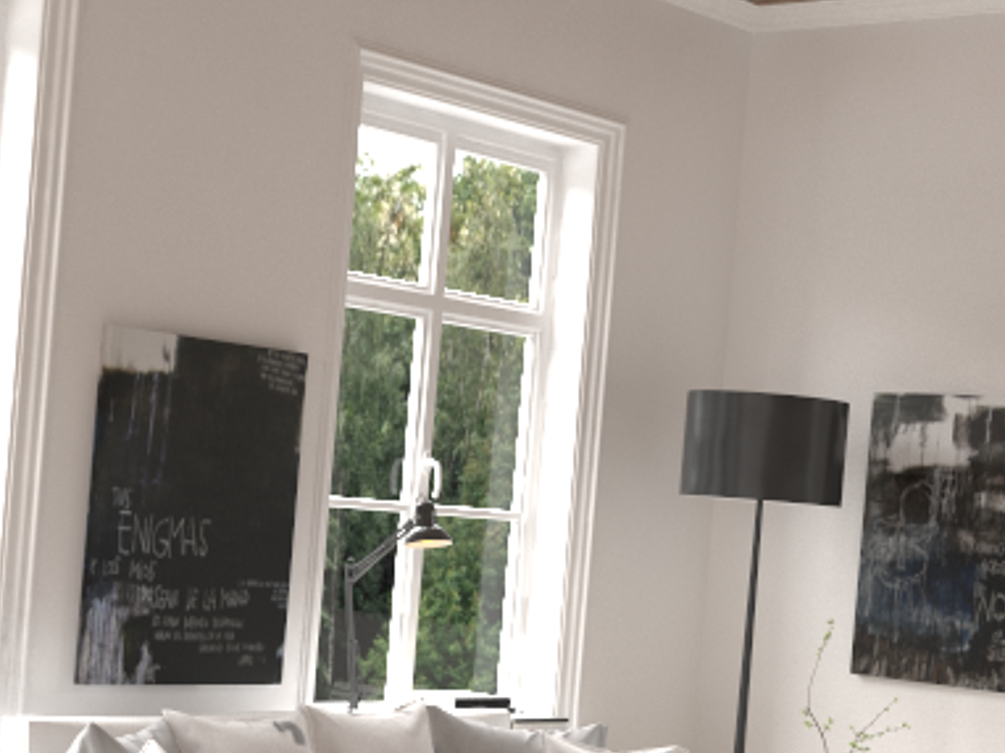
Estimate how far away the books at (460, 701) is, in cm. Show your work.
Opposite edges: (417, 696), (511, 704)
Physical span ≈ 28.7 cm
Span in pixels = √((511 − 417)² + (704 − 696)²) = 94 px
Focal length ≈ 2330 px
Distance = focal length × physical span ÷ span in pixels = 2330 × 28.7 ÷ 94 = 711.4 cm
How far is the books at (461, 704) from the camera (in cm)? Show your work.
Opposite edges: (421, 696), (514, 712)
Physical span ≈ 28.6 cm
Span in pixels = √((514 − 421)² + (712 − 696)²) = 94 px
Distance = focal length × physical span ÷ span in pixels = 2330 × 28.6 ÷ 94 = 708.9 cm
